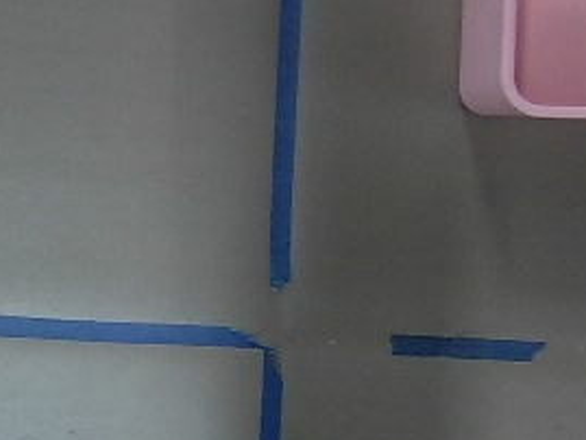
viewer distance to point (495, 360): 492 millimetres
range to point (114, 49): 473 millimetres
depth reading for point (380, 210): 485 millimetres
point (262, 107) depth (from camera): 479 millimetres
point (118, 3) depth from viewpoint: 472 millimetres
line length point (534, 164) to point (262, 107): 130 millimetres
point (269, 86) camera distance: 479 millimetres
